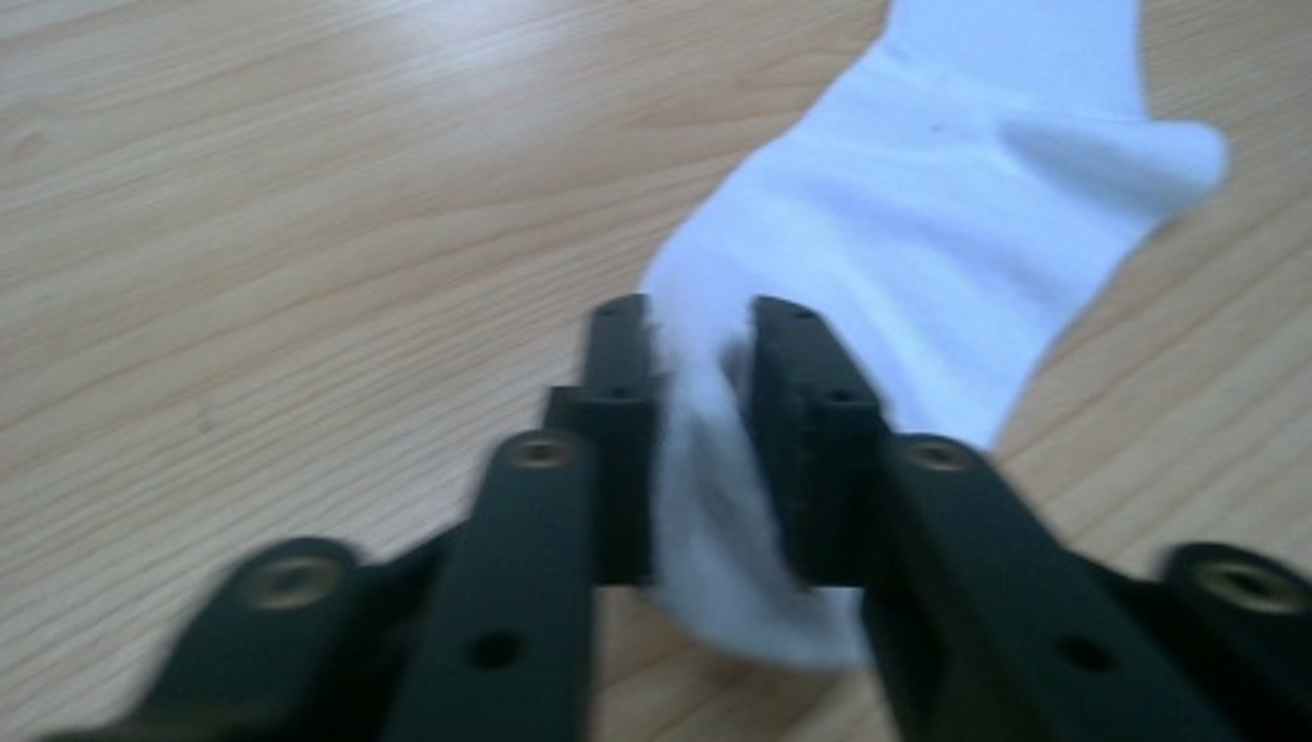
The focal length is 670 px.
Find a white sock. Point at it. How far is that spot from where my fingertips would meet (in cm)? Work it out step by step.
Where the fingertips would meet: pixel (716, 383), depth ≈ 11.2 cm
White sock: pixel (942, 214), depth ≈ 16.2 cm
Forward = object depth − fingertip depth = 16.2 − 11.2 = 5.0 cm
Right of the fingertips ≈ 5.9 cm
Down from the fingertips ≈ -4.0 cm
Total distance = √(forward² + right² + down²) = √(5.0² + 5.9² + (-4.0)²) = 8.7 cm
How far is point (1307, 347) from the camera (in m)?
0.157
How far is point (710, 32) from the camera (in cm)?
18.7
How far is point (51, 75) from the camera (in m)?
0.168
